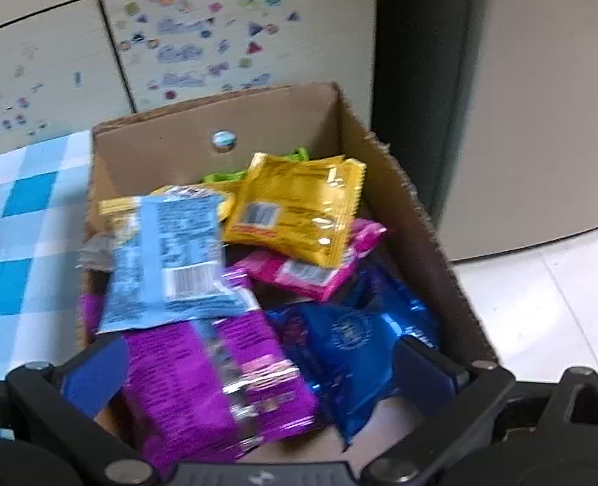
the surface at x=352, y=277 observed depth (inches) = 11.1
depth reading for the surface at x=305, y=391 (inches) = 7.9
measured depth of the surface at x=19, y=325 (inches) = 11.4
excess range of the surface at x=129, y=201 relative to the surface at x=488, y=399 (inches) = 6.2
the surface at x=556, y=225 depth (from camera) (inches) = 24.3
distance from camera to the surface at x=226, y=347 (inches) = 8.0
